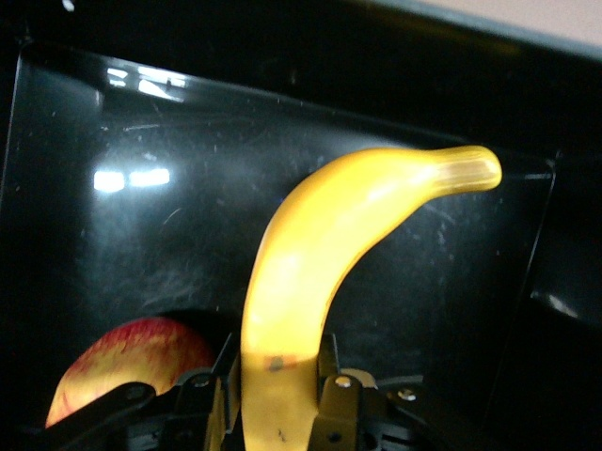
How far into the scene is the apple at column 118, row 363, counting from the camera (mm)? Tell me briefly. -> 151 mm, roughly.
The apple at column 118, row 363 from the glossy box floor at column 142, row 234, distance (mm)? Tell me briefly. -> That's roughly 73 mm.
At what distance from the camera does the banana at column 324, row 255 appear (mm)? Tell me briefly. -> Its depth is about 134 mm.
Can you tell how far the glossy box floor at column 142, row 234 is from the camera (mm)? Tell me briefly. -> Maybe 200 mm.
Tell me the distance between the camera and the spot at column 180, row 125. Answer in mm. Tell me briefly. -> Maybe 194 mm.
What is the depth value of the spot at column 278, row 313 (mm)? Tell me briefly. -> It's 135 mm away.
